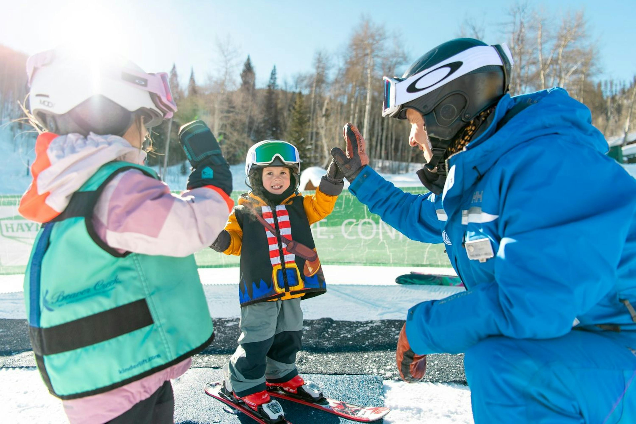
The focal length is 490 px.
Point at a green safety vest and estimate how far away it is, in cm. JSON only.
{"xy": [108, 302], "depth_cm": 86.2}
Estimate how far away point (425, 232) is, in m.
1.31
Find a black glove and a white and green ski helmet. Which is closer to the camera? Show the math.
Black glove: at (205, 157), depth: about 99.8 cm
White and green ski helmet: at (94, 93), depth: about 89.6 cm
Depths: 89.6 < 99.8
Closer: white and green ski helmet
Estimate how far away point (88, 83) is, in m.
0.89
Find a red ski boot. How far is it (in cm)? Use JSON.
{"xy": [298, 389], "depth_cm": 159.5}
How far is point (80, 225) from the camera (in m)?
0.85
